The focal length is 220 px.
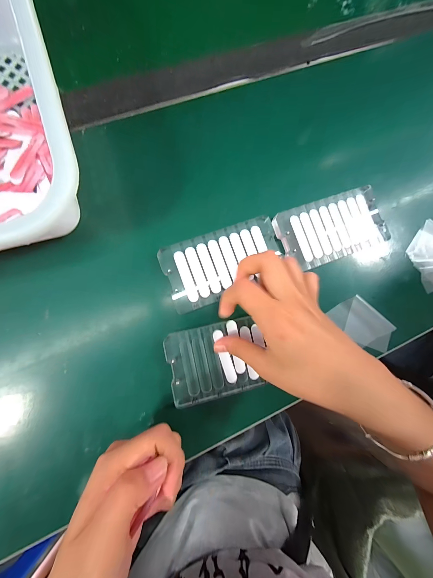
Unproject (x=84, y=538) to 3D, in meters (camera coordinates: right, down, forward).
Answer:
(-0.073, 0.138, 0.120)

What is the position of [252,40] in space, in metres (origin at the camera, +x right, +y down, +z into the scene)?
(0.044, -0.302, 0.265)

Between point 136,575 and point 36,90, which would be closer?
point 36,90

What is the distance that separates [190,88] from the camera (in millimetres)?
244

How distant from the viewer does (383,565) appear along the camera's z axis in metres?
0.578

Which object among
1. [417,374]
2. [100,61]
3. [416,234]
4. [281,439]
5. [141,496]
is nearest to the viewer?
[141,496]

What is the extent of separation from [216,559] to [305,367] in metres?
0.272

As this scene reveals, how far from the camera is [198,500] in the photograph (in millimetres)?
293

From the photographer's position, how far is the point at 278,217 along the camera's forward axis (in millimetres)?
234

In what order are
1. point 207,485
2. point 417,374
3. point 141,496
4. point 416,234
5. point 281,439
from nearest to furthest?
point 141,496, point 416,234, point 207,485, point 281,439, point 417,374

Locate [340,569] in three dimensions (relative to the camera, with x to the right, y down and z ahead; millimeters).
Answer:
(202, 458, 355)

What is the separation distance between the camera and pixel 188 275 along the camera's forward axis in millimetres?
217

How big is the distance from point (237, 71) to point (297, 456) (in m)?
0.597

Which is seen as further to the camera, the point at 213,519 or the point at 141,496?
the point at 213,519

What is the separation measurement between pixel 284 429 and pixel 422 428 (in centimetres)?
29.3

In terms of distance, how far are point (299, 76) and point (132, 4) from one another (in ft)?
0.718

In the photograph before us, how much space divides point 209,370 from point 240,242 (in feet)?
0.433

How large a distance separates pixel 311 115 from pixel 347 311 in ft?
0.765

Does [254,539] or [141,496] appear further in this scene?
[254,539]

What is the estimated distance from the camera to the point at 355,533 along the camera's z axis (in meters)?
0.366

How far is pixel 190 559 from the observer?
0.836 ft

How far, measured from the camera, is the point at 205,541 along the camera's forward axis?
262 millimetres

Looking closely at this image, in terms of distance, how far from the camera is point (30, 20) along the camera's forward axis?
0.147m
